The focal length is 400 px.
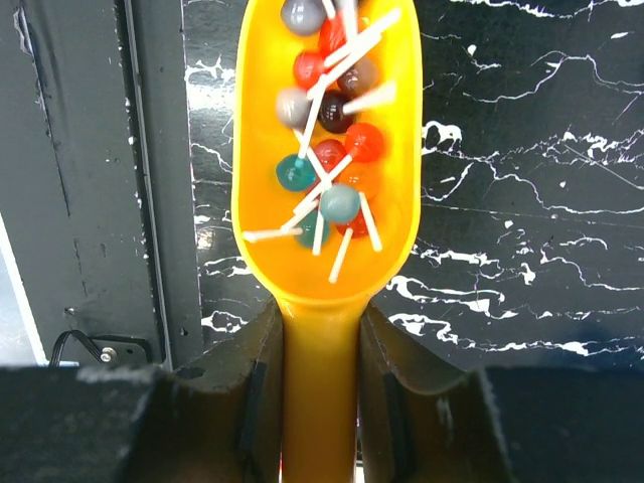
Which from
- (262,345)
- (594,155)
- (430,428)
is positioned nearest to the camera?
(430,428)

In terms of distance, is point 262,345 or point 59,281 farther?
point 59,281

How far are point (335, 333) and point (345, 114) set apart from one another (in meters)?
0.076

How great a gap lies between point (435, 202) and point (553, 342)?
7.45 inches

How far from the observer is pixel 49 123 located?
0.292 meters

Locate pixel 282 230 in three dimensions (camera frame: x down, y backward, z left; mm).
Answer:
(-5, -135, 15)

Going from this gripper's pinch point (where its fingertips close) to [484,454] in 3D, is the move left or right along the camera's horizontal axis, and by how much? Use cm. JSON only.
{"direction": "right", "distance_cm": 1.6}

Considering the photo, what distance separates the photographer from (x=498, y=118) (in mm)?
283

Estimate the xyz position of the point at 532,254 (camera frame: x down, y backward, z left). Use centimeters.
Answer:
(0.7, -33.0, -17.4)

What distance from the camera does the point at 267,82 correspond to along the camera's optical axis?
13.4 cm

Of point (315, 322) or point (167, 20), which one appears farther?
point (167, 20)

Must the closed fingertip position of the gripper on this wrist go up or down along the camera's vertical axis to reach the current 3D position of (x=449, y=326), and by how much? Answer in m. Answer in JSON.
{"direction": "down", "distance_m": 0.056}

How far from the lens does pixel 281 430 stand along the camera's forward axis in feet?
0.388

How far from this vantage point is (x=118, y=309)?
36.5 cm

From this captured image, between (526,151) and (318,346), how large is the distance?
255 millimetres

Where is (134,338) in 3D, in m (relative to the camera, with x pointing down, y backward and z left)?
(0.090, -0.379, 0.186)

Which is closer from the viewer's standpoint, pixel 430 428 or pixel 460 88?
pixel 430 428

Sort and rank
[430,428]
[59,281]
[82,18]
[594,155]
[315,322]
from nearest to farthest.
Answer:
[430,428] → [315,322] → [82,18] → [594,155] → [59,281]

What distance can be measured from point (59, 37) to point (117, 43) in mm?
38

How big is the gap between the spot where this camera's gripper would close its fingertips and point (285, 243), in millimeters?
28

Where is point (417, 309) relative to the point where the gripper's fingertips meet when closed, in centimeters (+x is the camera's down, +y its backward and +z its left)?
(3.8, -20.9, -8.5)

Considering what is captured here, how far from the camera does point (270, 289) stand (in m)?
0.116

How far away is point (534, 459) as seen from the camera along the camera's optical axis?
0.096 feet

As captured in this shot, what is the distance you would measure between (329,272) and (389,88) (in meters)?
0.066

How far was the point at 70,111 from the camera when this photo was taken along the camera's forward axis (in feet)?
0.945

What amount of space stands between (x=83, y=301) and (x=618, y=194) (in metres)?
0.466

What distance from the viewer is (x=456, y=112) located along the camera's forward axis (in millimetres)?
282
